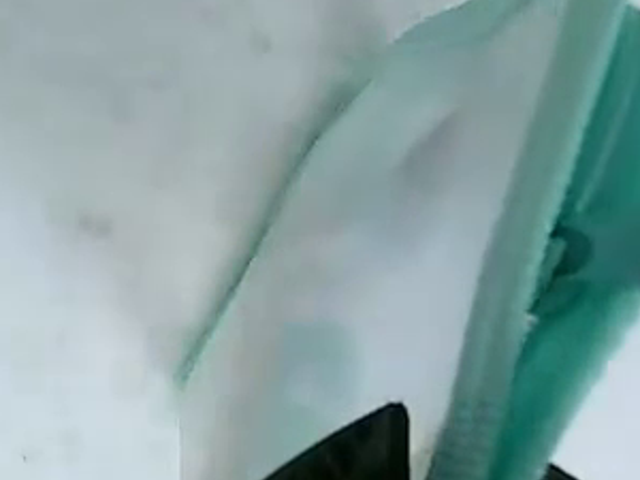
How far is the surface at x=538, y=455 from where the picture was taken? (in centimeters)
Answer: 11.4 centimeters.
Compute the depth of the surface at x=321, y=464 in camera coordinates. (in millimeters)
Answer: 117 millimeters.
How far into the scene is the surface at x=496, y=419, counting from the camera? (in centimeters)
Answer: 11.2 centimeters.
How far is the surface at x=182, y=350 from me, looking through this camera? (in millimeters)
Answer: 306 millimeters.
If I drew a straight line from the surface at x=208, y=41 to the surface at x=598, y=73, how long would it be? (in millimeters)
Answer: 180 millimeters.
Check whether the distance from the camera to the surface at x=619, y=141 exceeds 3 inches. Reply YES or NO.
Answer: YES.
